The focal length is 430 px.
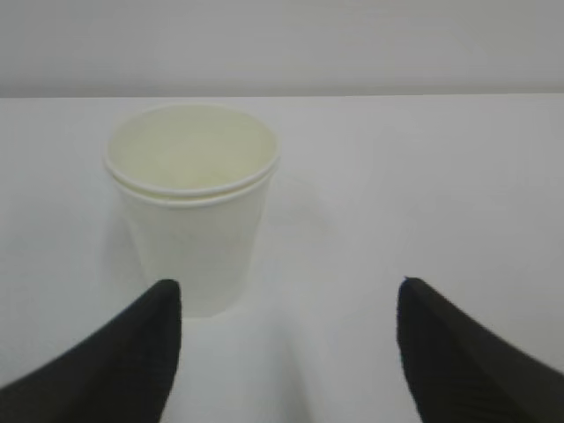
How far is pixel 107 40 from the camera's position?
1.260 feet

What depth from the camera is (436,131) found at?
0.389 meters

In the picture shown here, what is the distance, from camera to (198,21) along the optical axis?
0.385 meters

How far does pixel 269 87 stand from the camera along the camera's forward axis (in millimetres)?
437

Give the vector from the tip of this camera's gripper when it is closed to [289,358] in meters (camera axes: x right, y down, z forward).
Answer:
(0.001, 0.043, 0.080)

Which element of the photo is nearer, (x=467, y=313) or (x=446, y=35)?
(x=467, y=313)

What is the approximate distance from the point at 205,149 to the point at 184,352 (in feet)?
0.313

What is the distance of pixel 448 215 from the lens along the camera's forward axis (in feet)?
0.969

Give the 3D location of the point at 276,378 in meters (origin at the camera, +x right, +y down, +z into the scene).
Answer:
(-0.003, 0.080, 0.192)

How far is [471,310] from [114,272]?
19.1 centimetres

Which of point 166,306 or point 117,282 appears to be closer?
point 166,306

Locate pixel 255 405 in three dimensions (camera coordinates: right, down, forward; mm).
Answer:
(-11, 87, 182)

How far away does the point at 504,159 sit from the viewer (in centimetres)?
36.1

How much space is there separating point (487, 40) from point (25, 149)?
0.429 meters

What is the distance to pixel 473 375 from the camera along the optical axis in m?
0.077

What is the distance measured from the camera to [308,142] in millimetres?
356

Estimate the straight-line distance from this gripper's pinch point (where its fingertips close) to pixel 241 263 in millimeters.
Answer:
86

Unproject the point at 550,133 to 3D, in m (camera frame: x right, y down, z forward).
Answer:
(0.248, -0.059, 0.405)

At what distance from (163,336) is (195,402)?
9.2 centimetres

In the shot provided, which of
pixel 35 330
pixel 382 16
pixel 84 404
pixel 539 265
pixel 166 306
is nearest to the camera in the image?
pixel 84 404

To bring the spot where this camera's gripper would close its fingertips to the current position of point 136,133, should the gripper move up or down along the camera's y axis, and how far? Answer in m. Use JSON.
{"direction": "up", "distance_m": 0.060}

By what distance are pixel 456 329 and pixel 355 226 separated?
18.9 cm

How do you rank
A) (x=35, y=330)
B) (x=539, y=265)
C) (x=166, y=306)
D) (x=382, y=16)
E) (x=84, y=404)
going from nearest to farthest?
(x=84, y=404)
(x=166, y=306)
(x=35, y=330)
(x=539, y=265)
(x=382, y=16)

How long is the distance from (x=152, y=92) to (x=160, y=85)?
11mm

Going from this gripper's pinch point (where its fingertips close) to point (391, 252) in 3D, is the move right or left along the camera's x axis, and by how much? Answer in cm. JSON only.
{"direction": "right", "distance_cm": 6.4}

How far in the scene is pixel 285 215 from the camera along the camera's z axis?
0.281 m
